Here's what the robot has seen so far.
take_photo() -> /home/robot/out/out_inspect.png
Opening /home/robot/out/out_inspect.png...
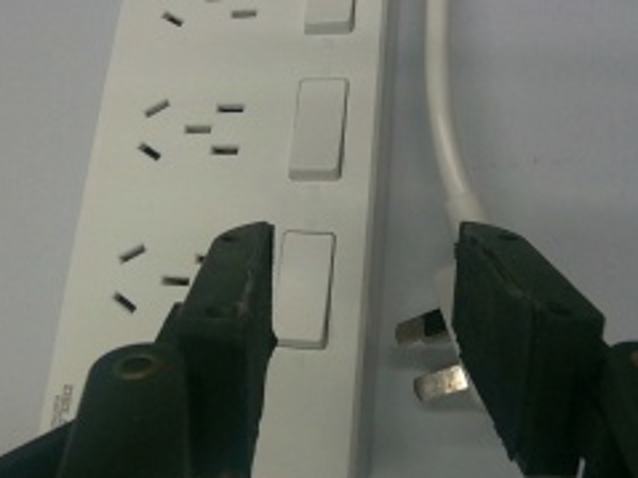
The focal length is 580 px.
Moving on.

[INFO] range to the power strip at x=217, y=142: 6.4 inches
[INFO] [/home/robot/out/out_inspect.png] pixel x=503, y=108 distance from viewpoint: 6.9 inches
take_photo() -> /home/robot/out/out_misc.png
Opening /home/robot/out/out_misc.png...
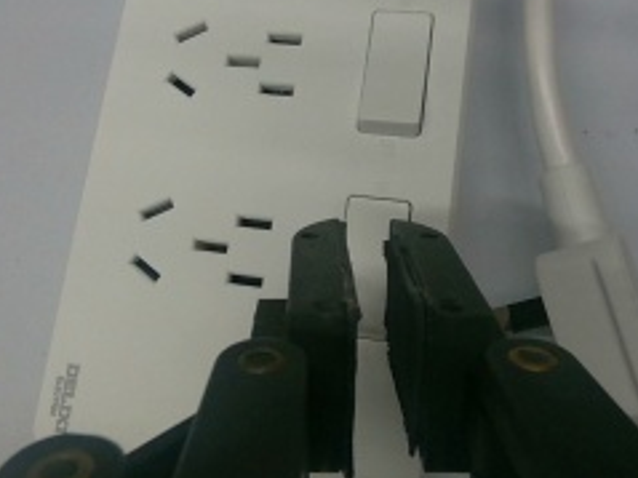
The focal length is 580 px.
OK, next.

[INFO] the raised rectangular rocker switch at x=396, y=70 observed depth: 5.1 inches
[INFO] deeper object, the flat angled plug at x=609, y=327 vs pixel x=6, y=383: pixel x=6, y=383
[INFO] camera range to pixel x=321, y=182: 5.0 inches
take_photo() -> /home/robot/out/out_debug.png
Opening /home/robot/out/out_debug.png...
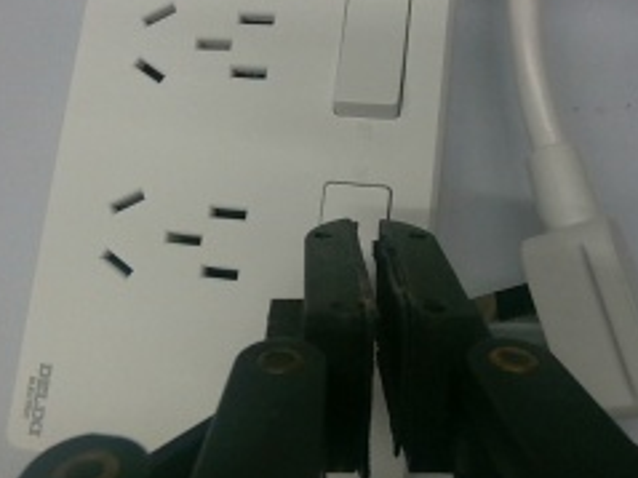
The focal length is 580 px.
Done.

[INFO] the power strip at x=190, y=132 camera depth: 5.0 inches
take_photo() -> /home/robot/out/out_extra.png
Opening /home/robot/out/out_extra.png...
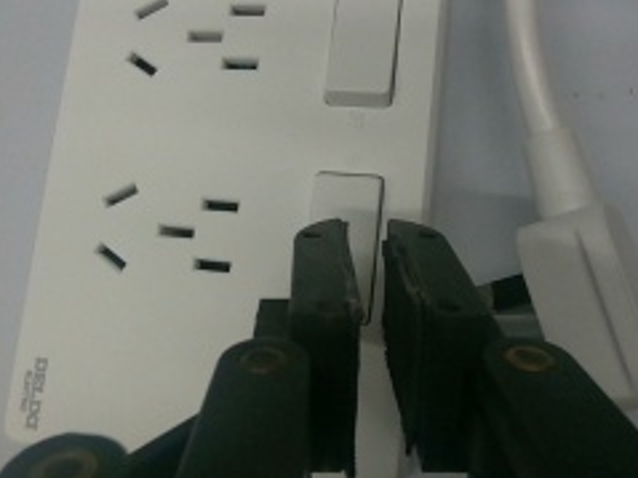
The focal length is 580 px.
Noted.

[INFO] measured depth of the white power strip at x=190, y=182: 4.9 inches
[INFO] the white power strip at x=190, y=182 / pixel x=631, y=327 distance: 3.4 inches
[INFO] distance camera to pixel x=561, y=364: 2.7 inches
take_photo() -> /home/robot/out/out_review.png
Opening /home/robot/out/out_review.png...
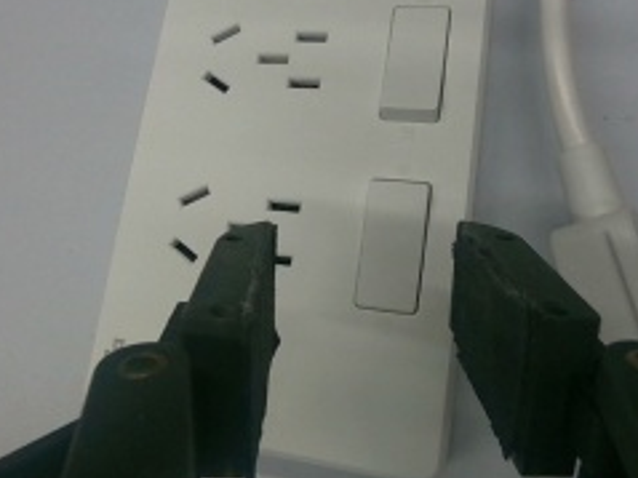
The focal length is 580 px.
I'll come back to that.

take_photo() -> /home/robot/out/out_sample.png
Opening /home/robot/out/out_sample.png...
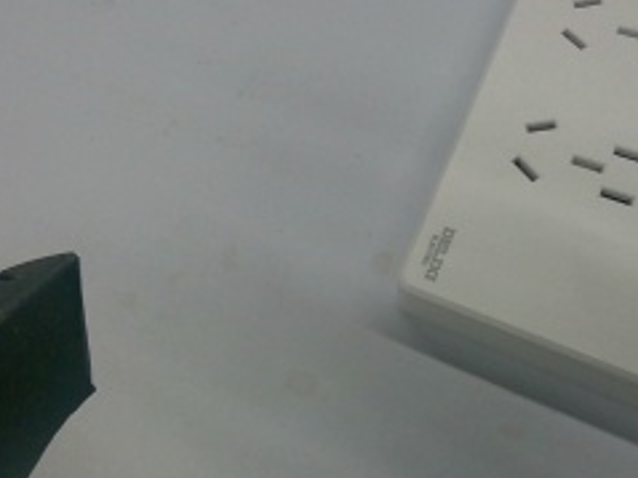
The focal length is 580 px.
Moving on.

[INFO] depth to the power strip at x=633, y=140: 6.0 inches
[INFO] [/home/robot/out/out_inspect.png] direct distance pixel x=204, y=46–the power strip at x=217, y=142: 1.3 inches
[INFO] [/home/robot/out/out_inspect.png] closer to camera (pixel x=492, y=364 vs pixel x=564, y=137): pixel x=492, y=364
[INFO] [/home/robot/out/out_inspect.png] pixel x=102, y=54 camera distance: 8.3 inches
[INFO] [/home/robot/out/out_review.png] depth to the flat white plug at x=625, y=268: 4.3 inches
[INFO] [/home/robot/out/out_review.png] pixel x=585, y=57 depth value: 6.1 inches
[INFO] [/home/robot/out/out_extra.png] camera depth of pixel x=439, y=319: 2.8 inches
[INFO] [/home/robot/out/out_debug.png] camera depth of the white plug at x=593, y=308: 3.9 inches
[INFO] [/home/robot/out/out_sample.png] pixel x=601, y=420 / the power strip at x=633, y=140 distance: 2.9 inches
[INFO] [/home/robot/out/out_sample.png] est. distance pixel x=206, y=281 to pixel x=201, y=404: 1.4 inches
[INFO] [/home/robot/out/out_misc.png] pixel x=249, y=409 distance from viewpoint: 2.5 inches
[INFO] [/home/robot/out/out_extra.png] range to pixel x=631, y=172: 5.2 inches
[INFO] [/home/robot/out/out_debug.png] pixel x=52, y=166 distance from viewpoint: 6.2 inches
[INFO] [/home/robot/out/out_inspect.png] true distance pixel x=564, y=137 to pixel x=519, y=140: 0.5 inches
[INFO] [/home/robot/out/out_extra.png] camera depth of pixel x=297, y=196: 4.7 inches
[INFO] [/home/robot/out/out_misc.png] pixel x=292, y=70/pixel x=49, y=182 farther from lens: pixel x=49, y=182
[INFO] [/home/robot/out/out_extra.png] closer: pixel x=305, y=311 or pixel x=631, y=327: pixel x=305, y=311
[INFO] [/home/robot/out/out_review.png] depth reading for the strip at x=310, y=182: 5.4 inches
